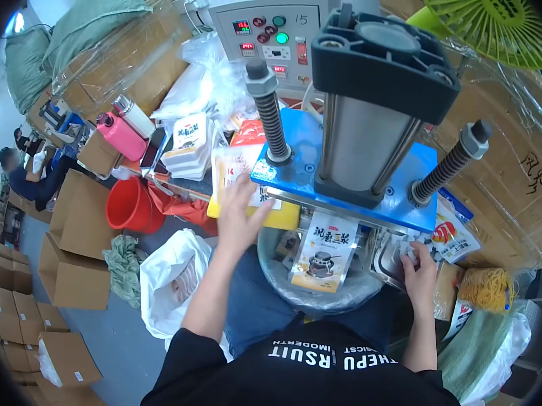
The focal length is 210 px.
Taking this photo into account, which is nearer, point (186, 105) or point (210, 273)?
point (210, 273)

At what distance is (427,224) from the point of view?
19.2 cm

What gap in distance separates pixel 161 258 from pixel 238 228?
61.1 centimetres

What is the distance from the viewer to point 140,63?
487 mm

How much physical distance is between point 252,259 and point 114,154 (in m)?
0.663

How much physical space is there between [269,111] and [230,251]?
22.4cm

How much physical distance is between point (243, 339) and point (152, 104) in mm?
879

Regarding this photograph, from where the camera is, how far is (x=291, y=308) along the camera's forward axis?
0.499 m

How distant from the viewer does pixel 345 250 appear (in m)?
0.372

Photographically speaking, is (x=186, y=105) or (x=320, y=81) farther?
(x=186, y=105)

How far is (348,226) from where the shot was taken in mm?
379

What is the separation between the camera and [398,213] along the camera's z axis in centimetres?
20.4

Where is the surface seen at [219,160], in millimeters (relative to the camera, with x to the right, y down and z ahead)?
(-119, -98, 465)

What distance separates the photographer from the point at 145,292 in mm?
645

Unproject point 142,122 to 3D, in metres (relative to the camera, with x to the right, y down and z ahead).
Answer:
(-0.458, -0.283, 0.600)

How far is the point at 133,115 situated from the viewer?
55.4 centimetres

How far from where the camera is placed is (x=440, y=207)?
0.275m

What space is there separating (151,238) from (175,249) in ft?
2.356

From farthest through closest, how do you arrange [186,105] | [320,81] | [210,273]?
[186,105]
[210,273]
[320,81]

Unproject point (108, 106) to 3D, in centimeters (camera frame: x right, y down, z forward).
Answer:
(-57.5, -33.2, 50.3)

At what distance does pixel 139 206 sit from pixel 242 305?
3.128 ft

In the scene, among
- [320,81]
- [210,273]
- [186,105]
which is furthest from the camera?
[186,105]
